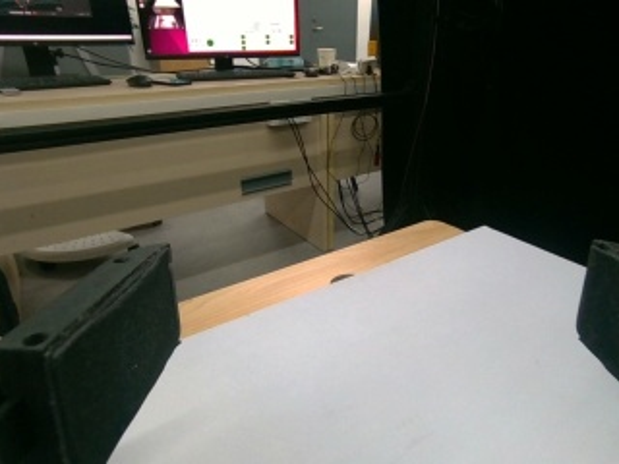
Input: Depth comparison between pixel <418, 111> and pixel <329, 310>: which is farther?
Output: pixel <418, 111>
Input: Depth comparison between pixel <184, 403> and pixel <478, 200>: which is farther?
Output: pixel <478, 200>
Input: Depth comparison between pixel <325, 203> and pixel <420, 161>: which is farther?
Output: pixel <325, 203>
Input: What depth does the camera see pixel <443, 51> at? Use meters. A rough figure will do. Number only.
Output: 1.3
